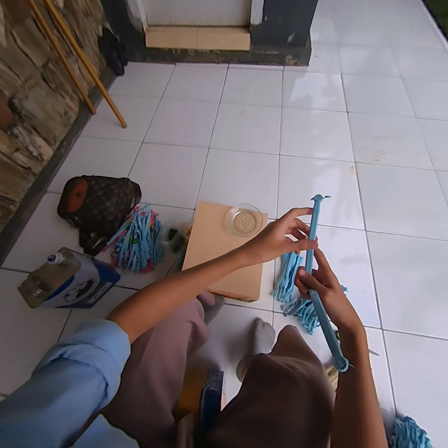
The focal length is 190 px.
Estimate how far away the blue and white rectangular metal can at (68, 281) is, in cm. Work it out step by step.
Edge pixels: (23, 280), (119, 280)
True size ≈ 34.3 cm
Size in the image = 119 − 23 = 96 px
Distance from the camera = focal length × true size / size in the image = 190 × 34.3 / 96 = 67.9 cm
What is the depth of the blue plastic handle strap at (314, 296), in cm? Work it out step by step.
Edge pixels: (316, 194), (337, 370)
True size ≈ 25.7 cm
Size in the image = √((337 − 316)² + (370 − 194)²) = 177 px
Distance from the camera = focal length × true size / size in the image = 190 × 25.7 / 177 = 27.6 cm
